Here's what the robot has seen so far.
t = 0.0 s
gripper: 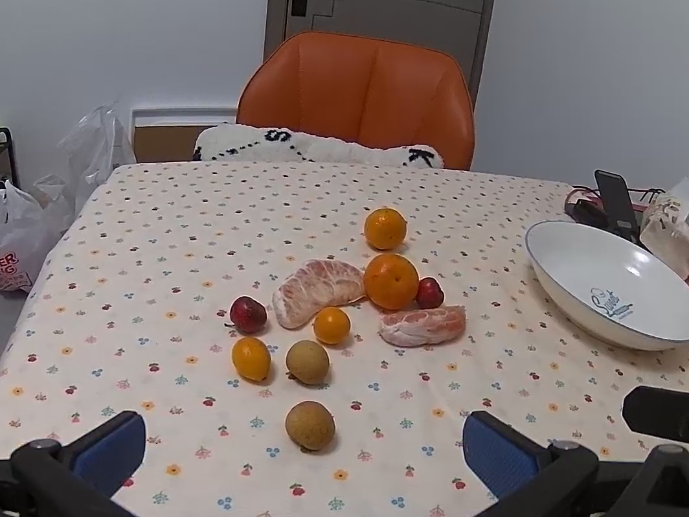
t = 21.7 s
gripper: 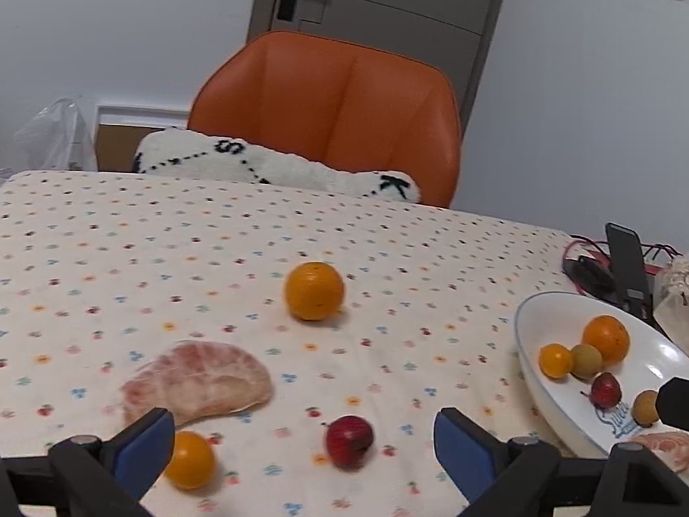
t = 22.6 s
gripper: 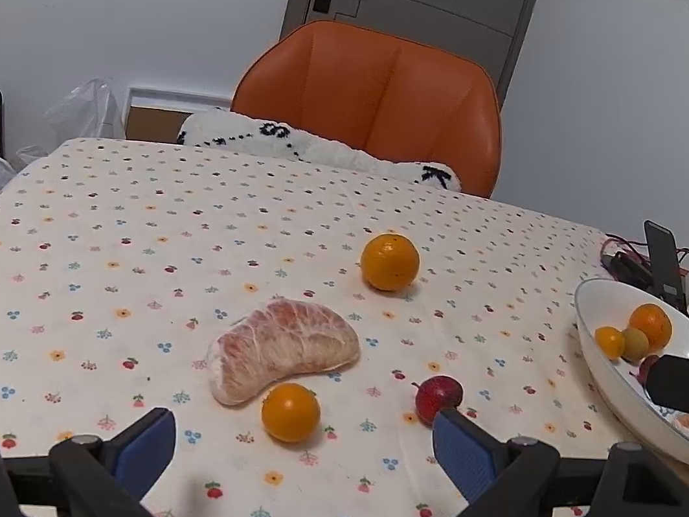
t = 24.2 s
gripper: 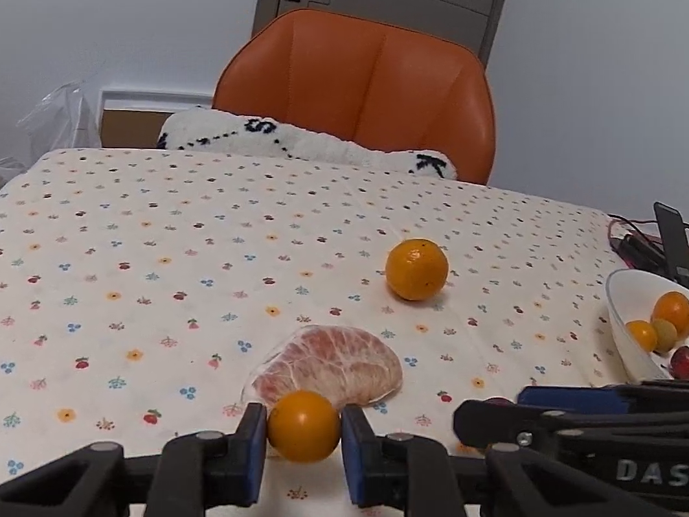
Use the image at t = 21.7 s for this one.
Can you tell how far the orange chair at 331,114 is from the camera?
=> Around 82 cm
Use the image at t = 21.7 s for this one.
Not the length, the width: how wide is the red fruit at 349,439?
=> Around 2 cm
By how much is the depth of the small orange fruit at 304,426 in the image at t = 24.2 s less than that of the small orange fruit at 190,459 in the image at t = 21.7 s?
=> 5 cm
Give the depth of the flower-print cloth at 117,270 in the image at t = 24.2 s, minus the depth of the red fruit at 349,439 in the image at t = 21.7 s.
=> 5 cm
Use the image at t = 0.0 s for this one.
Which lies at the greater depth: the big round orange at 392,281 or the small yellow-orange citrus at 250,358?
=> The big round orange
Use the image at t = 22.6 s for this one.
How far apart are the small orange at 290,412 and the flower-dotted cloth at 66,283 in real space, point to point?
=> Around 16 cm
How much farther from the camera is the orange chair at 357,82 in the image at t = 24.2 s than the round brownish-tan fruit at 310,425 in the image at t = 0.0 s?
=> 53 cm
